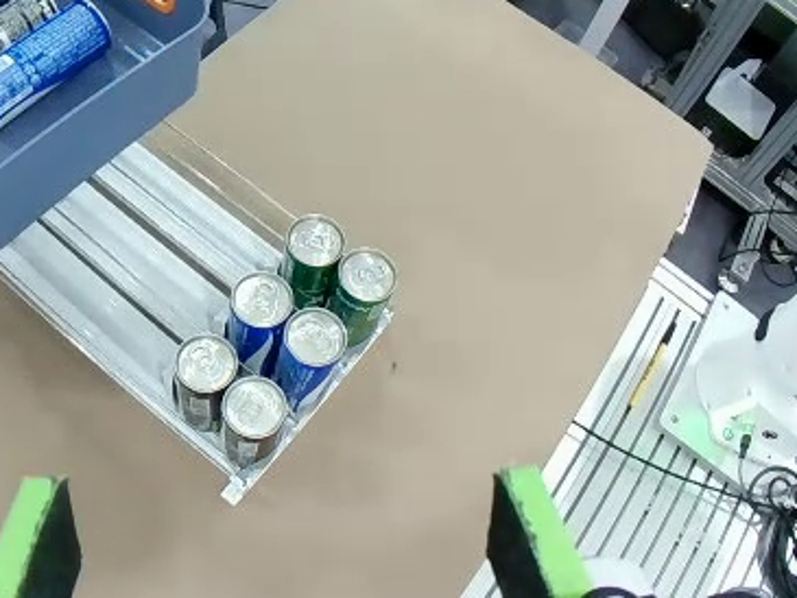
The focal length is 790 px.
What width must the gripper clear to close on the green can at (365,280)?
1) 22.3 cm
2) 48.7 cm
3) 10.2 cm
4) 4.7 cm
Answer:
4
